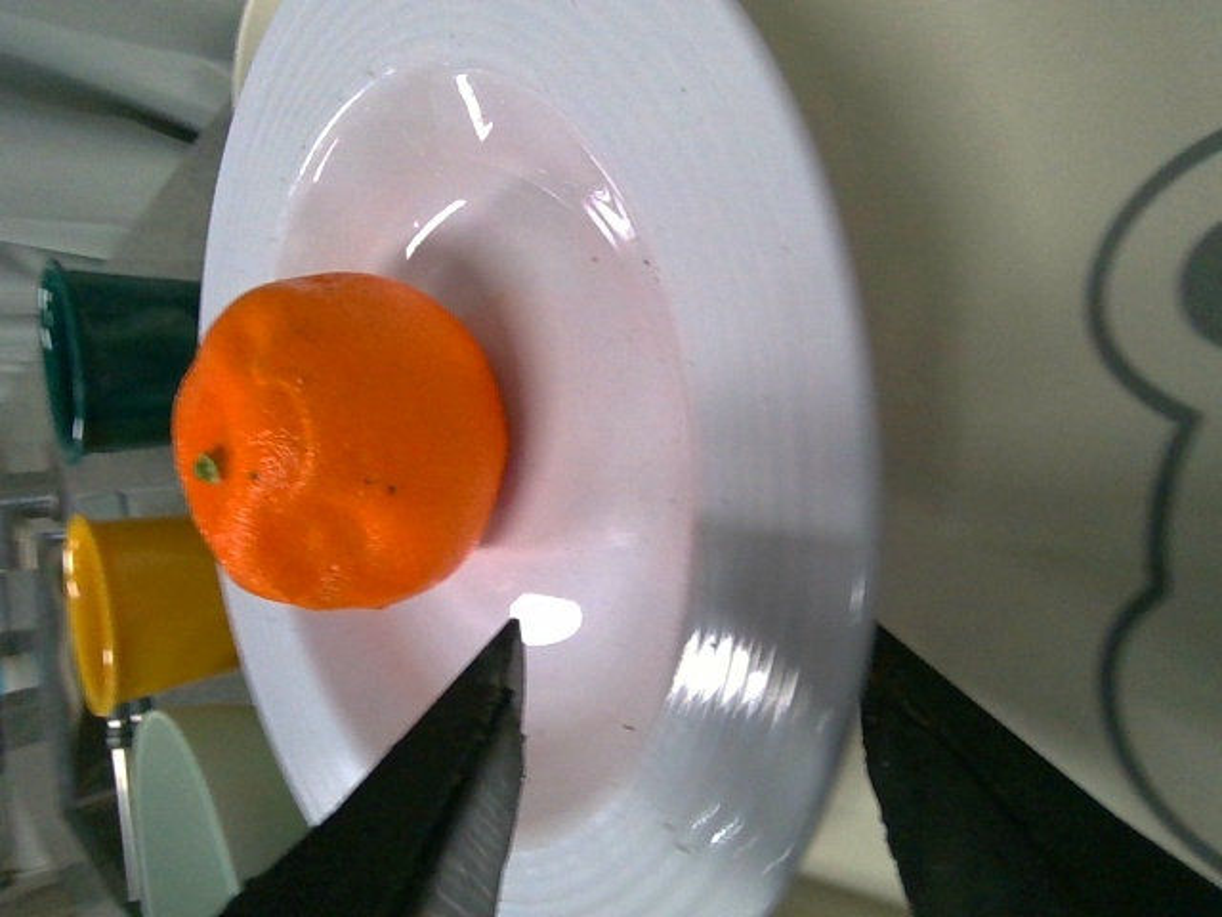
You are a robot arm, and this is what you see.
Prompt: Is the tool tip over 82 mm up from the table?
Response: No

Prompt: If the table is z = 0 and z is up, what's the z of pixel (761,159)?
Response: Roughly 27 mm

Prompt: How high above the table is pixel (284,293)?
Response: Roughly 50 mm

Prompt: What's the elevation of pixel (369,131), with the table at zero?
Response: Roughly 26 mm

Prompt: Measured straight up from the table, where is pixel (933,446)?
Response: Roughly 0 mm

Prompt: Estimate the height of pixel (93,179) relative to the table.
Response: Roughly 26 mm

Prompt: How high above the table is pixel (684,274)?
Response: Roughly 26 mm

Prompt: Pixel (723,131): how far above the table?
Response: Roughly 27 mm

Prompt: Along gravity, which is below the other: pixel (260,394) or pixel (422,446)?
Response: Pixel (422,446)

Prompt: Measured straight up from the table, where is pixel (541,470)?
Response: Roughly 0 mm

